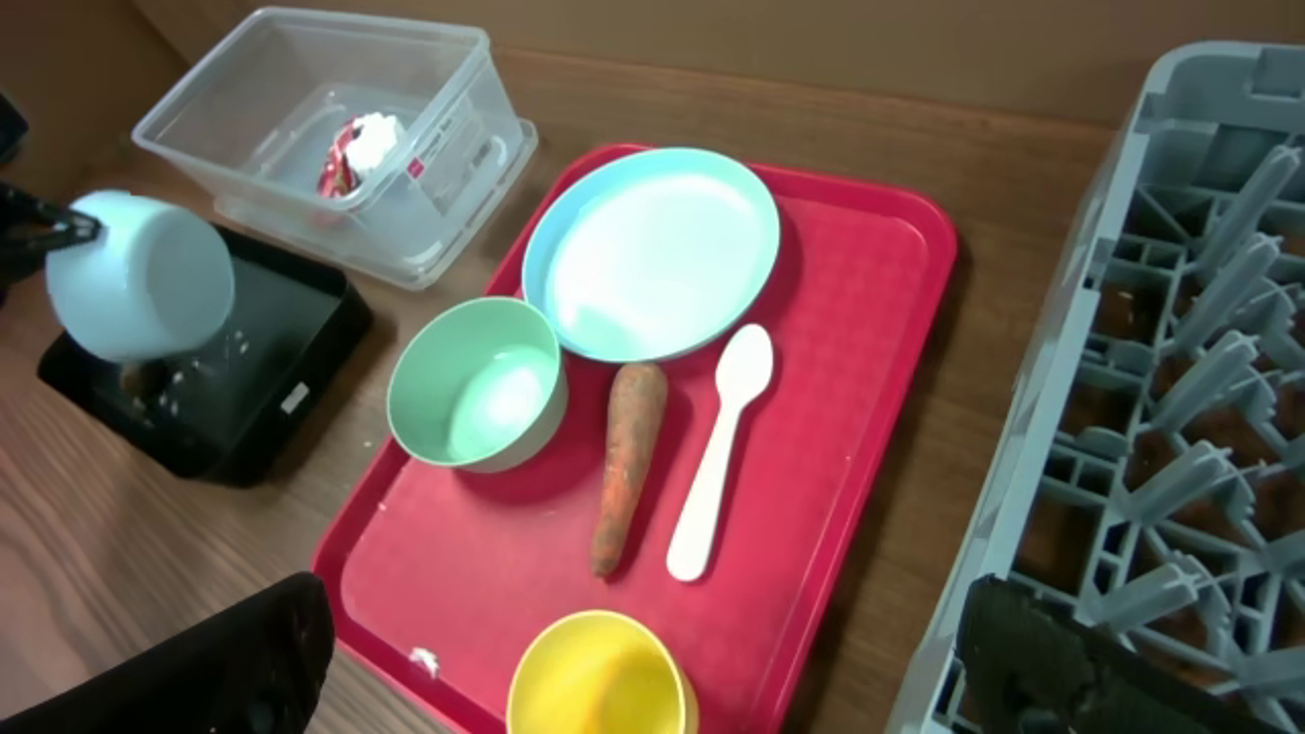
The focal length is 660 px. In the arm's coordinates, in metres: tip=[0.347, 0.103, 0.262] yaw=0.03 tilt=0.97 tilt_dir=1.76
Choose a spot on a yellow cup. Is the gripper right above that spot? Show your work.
Yellow cup: at (592, 684)
Where the gripper would land: (774, 705)
Gap right in the image ≈ -0.081 m
Gap up in the image ≈ 0.008 m
Image right, in the arm's axes = (cos(yaw), sin(yaw)) = (cos(0.03), sin(0.03)) = (1.000, 0.030)
Image up, in the arm's axes = (-sin(yaw), cos(yaw)) = (-0.030, 1.000)
Move = gap right * image right + gap up * image up = -0.081 * (1.000, 0.030) + 0.008 * (-0.030, 1.000) = (-0.081, 0.006) m
Target = tip + move = (0.347, 0.103) + (-0.081, 0.006) = (0.266, 0.109) m
Distance to move = sqrt((-0.081)^2 + 0.006^2) = 0.081 m
Lined up (within 0.02 m)? 0.081 >= 0.02, so no
